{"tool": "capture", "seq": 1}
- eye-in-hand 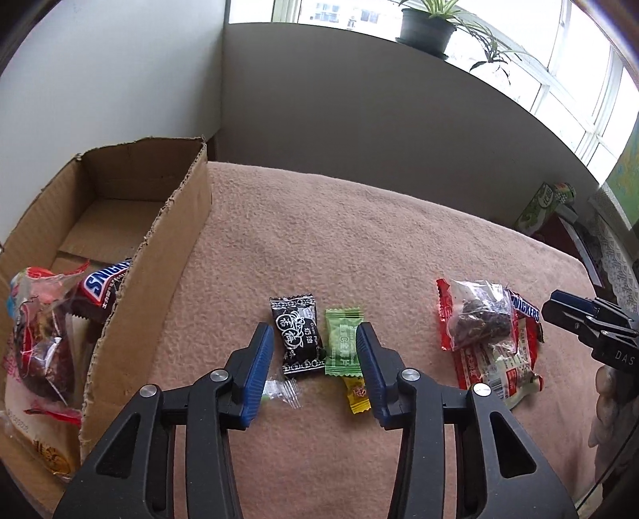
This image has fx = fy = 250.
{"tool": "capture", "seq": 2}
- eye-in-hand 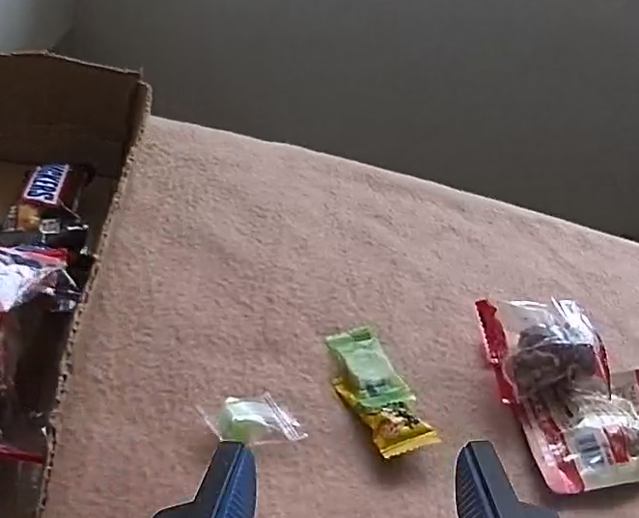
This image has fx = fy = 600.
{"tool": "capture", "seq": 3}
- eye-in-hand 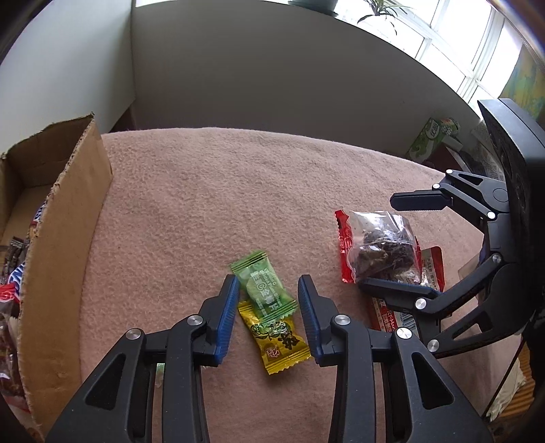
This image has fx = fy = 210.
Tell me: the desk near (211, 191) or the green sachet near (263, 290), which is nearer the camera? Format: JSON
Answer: {"answer": "green sachet"}
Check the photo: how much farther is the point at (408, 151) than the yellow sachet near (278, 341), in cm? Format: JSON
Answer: {"answer_cm": 67.3}
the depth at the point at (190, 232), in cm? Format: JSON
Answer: {"answer_cm": 13.7}
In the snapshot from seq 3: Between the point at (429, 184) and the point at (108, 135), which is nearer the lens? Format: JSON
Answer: {"answer": "point at (108, 135)"}
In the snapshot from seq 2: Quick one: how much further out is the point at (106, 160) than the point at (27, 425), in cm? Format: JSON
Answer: {"answer_cm": 15.5}
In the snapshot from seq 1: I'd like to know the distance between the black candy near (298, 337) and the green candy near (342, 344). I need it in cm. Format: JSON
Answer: {"answer_cm": 2.6}
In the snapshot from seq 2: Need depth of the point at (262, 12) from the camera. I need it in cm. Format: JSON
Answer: {"answer_cm": 73.3}
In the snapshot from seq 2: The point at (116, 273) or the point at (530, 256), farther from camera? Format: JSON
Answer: {"answer": "point at (530, 256)"}
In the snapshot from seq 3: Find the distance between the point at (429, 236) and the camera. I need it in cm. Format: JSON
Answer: {"answer_cm": 18.7}
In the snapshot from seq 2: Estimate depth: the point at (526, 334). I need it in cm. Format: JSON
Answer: {"answer_cm": 27.8}
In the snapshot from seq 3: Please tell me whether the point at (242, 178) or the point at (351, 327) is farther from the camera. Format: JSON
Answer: {"answer": "point at (242, 178)"}
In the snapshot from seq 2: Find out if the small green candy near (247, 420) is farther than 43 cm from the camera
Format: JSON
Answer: {"answer": false}
